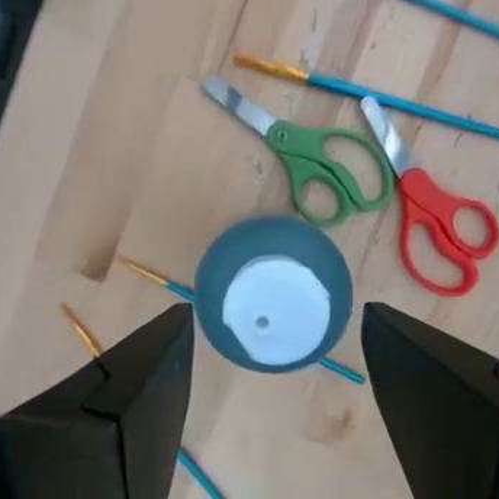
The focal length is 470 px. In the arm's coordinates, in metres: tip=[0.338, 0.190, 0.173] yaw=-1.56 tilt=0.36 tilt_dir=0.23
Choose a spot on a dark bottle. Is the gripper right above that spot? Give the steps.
Dark bottle: pixel (271, 311)
Spot straight below the gripper: (276, 312)
Gap right in the picture ≈ -0.001 m
Gap up in the picture ≈ 0.000 m
Picture right, in the arm's axes = (cos(yaw), sin(yaw)) = (cos(-1.56), sin(-1.56)) = (0.011, -1.000)
Picture up, in the arm's axes = (-sin(yaw), cos(yaw)) = (1.000, 0.011)
Move = gap right × picture right + gap up × picture up = -0.001 × (0.011, -1.000) + 0.000 × (1.000, 0.011) = (0.000, 0.001) m
Goal = tip + move = (0.338, 0.190) + (0.000, 0.001) = (0.338, 0.191) m
Length of the move = √(0.000² + 0.001²) = 0.001 m
Lined up (within 0.02 m)? 0.001 < 0.02, so yes
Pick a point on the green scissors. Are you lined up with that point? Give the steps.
Green scissors: pixel (324, 173)
Spot straight below the gripper: (276, 312)
Gap right in the picture ≈ 0.029 m
Gap up in the picture ≈ 0.055 m
Picture right, in the arm's axes = (cos(yaw), sin(yaw)) = (cos(-1.56), sin(-1.56)) = (0.011, -1.000)
Picture up, in the arm's axes = (-sin(yaw), cos(yaw)) = (1.000, 0.011)
Move = gap right × picture right + gap up × picture up = 0.029 × (0.011, -1.000) + 0.055 × (1.000, 0.011) = (0.055, -0.028) m
Goal = tip + move = (0.338, 0.190) + (0.055, -0.028) = (0.393, 0.162) m
Length of the move = √(0.055² + (-0.028)²) = 0.062 m
Lined up (within 0.02 m)? 0.062 ≥ 0.02, so no
